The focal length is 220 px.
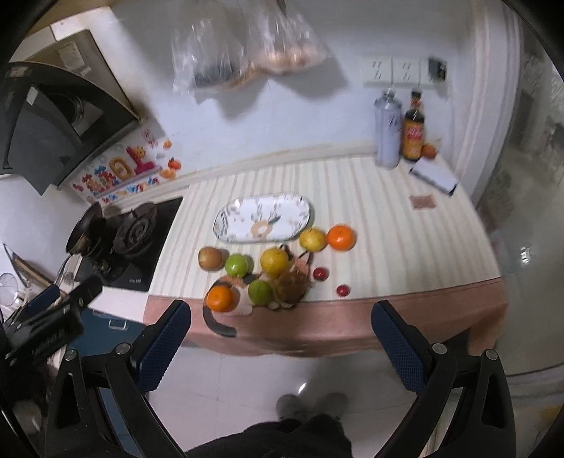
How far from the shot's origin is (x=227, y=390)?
103.3cm

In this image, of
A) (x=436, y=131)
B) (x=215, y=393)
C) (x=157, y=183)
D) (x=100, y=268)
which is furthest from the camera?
(x=215, y=393)

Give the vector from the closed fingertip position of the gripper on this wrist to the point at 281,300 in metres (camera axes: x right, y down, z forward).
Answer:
(0.002, 0.089, 0.307)

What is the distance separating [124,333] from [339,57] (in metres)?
1.20

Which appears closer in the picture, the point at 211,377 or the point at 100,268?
the point at 100,268

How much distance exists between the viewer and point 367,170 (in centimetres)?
61.8

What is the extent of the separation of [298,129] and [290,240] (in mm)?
357

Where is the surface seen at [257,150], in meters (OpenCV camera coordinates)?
(-0.078, -0.304, 0.698)

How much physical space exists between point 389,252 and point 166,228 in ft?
2.34

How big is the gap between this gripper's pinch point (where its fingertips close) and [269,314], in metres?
0.35

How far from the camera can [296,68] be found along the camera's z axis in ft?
1.23

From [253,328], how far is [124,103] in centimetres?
77.7

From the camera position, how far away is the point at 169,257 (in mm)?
630

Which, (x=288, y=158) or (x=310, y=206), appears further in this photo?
(x=288, y=158)

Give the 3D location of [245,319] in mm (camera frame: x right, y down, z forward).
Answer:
(-79, 180, 461)

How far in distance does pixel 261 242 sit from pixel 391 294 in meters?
0.34

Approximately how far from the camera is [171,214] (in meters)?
0.75

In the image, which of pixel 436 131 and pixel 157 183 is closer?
pixel 436 131

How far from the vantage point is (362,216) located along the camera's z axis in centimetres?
53.2

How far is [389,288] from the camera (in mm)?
414

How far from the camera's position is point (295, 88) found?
0.50 metres

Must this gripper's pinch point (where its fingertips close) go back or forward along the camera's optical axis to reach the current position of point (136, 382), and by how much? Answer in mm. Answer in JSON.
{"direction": "back", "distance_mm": 73}

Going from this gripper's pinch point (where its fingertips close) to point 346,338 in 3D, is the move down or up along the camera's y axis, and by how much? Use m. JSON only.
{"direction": "down", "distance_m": 0.161}

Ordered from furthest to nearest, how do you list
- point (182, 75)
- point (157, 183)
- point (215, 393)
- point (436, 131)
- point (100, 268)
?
point (215, 393), point (157, 183), point (100, 268), point (436, 131), point (182, 75)

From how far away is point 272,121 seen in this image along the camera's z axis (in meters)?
0.60

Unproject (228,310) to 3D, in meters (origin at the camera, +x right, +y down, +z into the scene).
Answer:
(-0.119, 0.165, 0.477)

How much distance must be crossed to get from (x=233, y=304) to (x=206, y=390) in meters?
1.02
